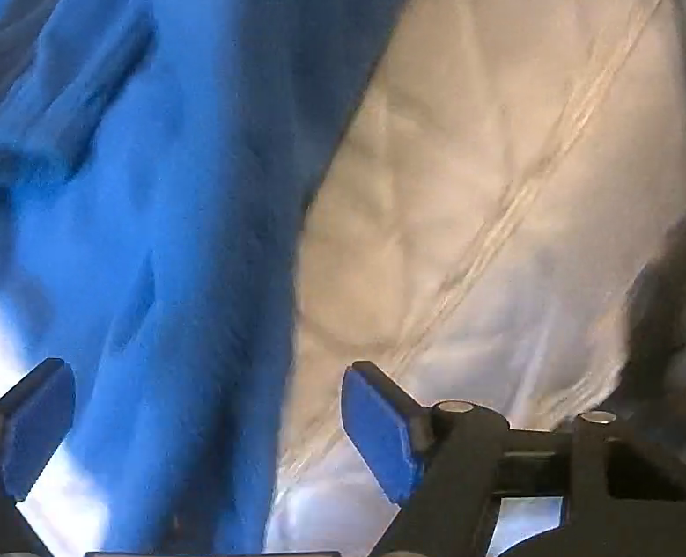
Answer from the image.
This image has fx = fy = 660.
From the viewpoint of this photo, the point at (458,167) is 0.26 m away.
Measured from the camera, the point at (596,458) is 0.09 m away.
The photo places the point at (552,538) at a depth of 0.07 m.
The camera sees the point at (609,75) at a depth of 0.25 m.
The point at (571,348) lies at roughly 0.23 m from the camera.
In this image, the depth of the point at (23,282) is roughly 0.30 m.
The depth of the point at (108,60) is 0.30 m.
